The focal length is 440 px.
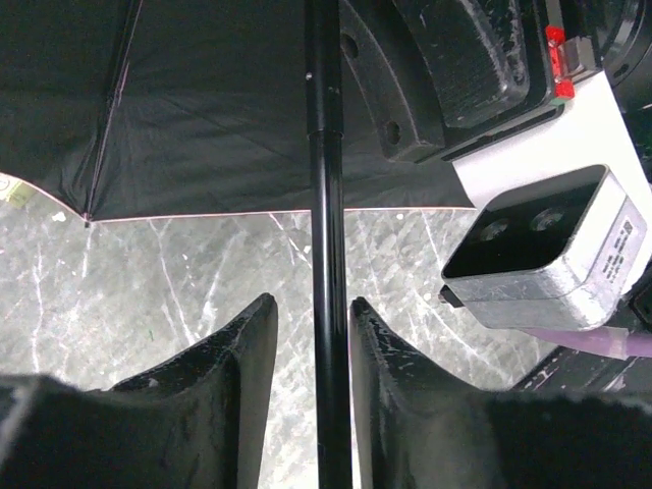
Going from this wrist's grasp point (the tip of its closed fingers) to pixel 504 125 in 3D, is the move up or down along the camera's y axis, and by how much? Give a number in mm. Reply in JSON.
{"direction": "up", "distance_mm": 54}

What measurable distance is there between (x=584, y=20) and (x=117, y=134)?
45.0 cm

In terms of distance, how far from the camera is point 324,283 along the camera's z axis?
5.12 inches

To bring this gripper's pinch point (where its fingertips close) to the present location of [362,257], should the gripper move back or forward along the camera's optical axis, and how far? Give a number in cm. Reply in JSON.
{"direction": "forward", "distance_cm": 33.7}

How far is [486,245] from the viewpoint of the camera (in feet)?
0.447

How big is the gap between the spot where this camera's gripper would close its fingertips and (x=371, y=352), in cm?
5.8

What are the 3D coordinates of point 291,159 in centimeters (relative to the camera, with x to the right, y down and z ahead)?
(-3.9, -9.6, 50.2)

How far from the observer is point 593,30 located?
0.120 m

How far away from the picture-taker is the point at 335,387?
126 mm

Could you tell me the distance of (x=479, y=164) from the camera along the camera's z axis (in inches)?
6.10

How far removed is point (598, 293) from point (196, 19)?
1.567 feet

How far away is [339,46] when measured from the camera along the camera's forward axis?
0.138 metres

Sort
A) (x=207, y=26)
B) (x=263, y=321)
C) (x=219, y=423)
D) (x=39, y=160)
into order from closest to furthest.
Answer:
(x=219, y=423) < (x=263, y=321) < (x=39, y=160) < (x=207, y=26)

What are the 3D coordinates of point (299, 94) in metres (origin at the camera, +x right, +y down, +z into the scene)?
(-0.031, -0.174, 0.510)

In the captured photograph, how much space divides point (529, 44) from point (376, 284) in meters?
0.379

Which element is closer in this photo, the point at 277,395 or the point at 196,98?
the point at 277,395

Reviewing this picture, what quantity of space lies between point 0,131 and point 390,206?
0.396 m

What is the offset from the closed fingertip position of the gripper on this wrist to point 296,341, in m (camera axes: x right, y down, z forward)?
(-0.026, 0.083, 0.310)

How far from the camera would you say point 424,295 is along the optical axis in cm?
48.5

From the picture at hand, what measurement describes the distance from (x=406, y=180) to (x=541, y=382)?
0.269 meters

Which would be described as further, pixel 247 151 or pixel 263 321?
pixel 247 151

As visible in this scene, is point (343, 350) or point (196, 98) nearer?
point (343, 350)

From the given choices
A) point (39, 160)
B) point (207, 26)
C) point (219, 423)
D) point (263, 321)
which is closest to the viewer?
point (219, 423)

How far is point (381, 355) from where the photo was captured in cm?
9.1

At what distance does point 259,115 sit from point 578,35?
1.394 feet

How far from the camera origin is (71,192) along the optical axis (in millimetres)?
453

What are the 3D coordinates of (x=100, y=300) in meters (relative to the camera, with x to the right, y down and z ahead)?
(-0.228, 0.056, 0.445)
